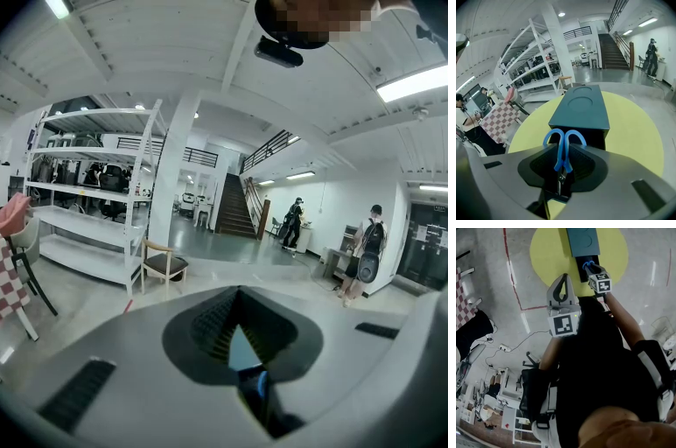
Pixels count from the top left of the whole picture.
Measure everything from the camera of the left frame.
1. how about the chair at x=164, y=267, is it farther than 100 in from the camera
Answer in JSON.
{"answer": false}
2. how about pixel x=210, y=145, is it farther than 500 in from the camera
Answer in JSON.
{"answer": false}
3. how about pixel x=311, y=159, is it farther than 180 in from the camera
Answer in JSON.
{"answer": false}
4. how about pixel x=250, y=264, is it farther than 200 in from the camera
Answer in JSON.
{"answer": false}
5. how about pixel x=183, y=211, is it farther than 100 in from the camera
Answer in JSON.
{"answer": true}
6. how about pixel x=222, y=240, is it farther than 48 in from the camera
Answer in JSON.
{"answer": true}
